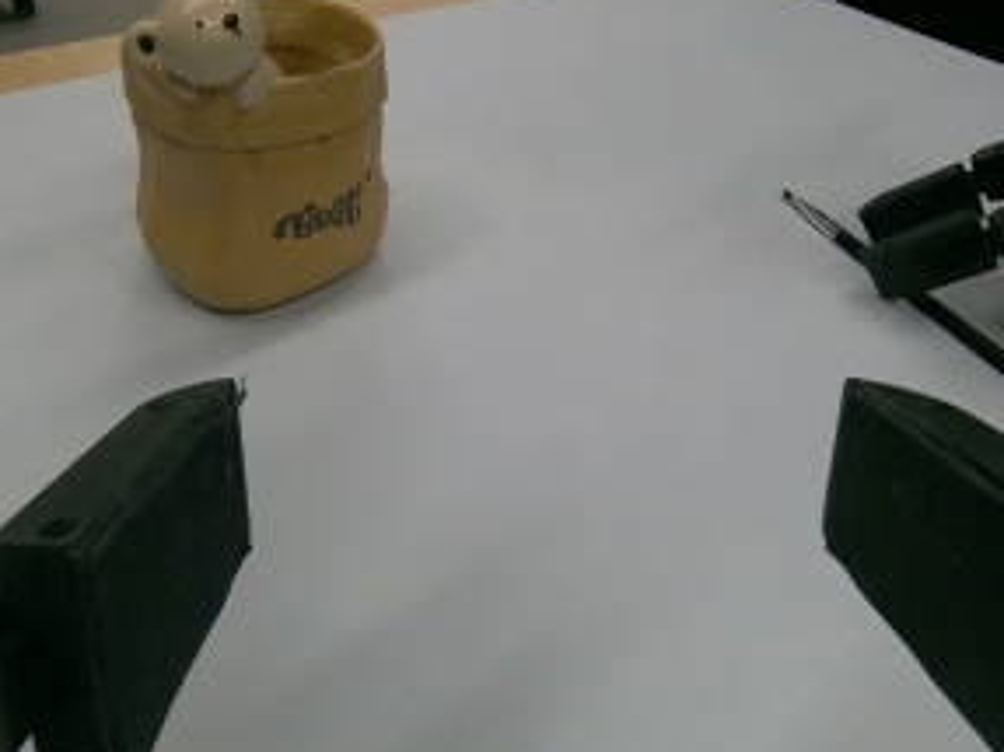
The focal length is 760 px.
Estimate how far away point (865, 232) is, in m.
0.327
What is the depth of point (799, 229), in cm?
32.5
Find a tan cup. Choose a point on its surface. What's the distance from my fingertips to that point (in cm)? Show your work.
Where the fingertips would meet: pixel (523, 427), depth ~ 11.4 cm
Tan cup: pixel (264, 194), depth ~ 22.6 cm
Ahead = object depth - fingertip depth = 22.6 - 11.4 = 11.2 cm
Right of the fingertips ~ -6.8 cm
Down from the fingertips ~ -6.2 cm
Straight-line distance = sqrt(ahead**2 + right**2 + down**2) = sqrt(11.2**2 + (-6.8)**2 + (-6.2)**2) = 14.5 cm
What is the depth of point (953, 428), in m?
0.078
